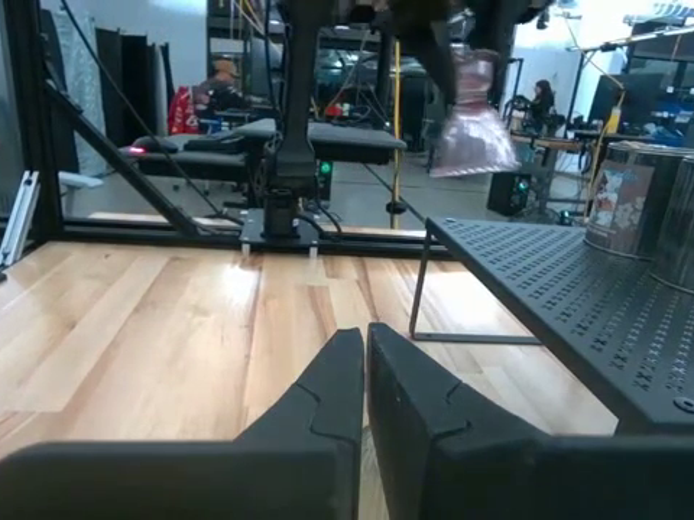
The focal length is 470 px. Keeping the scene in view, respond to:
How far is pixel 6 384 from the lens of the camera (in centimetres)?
37.2

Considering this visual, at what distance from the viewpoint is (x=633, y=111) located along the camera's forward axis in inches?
161.28

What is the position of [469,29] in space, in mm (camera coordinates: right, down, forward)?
(103, -196, 406)

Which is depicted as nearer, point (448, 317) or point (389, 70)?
point (448, 317)

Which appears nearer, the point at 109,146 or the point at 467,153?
the point at 467,153

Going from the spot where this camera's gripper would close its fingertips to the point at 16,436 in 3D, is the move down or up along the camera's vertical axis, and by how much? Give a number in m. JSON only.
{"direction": "down", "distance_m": 0.108}

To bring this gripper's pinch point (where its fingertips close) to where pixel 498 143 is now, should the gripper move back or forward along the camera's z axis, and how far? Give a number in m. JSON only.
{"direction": "forward", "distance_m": 0.257}

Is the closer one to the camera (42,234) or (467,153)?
(467,153)

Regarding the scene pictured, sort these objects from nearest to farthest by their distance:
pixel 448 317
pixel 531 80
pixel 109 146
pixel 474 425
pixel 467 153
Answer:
pixel 474 425 → pixel 467 153 → pixel 448 317 → pixel 109 146 → pixel 531 80

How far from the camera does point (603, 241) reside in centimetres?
43.0

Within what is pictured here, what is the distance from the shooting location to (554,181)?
4757 mm

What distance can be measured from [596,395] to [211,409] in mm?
279

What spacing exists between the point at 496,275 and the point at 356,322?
239 mm

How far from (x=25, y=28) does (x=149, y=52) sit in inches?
182.92

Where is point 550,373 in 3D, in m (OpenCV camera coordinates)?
(0.205, 0.115, 0.485)

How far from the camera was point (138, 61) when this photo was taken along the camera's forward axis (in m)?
4.656

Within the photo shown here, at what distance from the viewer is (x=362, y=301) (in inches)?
24.04

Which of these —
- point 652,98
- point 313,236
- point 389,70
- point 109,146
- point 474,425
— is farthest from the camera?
point 652,98

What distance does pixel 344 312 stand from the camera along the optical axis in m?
0.572

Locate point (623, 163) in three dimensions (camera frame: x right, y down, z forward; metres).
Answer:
(0.234, -0.081, 0.410)

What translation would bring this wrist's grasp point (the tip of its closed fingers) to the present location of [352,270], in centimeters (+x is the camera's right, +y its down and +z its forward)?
(0.2, -0.3, 60.1)

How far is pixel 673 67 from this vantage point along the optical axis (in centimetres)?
427.4

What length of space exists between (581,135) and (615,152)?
4171mm

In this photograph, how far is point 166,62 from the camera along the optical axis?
15.130ft

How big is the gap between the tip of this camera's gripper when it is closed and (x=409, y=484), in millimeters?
40

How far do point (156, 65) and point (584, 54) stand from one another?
4017 mm

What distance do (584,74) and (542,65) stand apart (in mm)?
376
